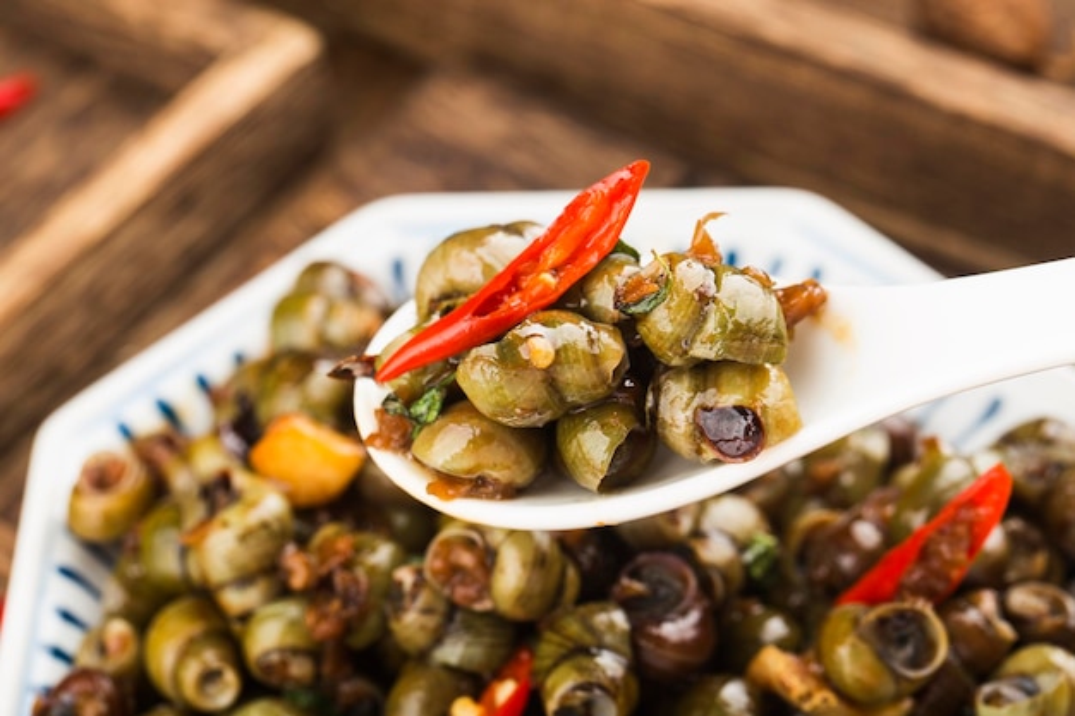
- Which lies at the greater depth: the yellow pepper piece seen at (306, 459) or the red chili pepper seen at (531, 273)? Answer in JSON.
- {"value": "yellow pepper piece"}
- Where along the depth axis is the spot at pixel (811, 601), counting from the camera? Answer in inches. Answer in JSON.
- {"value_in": 10.9}
- Judging from the image, how far is the red chili pepper seen at (531, 273) from the yellow pepper piece seen at (306, 459)? Answer in inches. Answer in JSON.
- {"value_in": 2.5}
- What's the length of the vector from the stir fried snail seen at (543, 370) to the spot at pixel (619, 495)? Answer in inches. Answer in JSON.
- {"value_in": 0.9}
- Which is nearer to us in this shot, the stir fried snail seen at (543, 370) or the spot at pixel (983, 254)? Answer in JSON.
- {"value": "stir fried snail seen at (543, 370)"}
- At what distance from the camera does the spot at pixel (619, 495) appear? Answer in inches. Answer in JSON.
- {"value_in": 9.1}
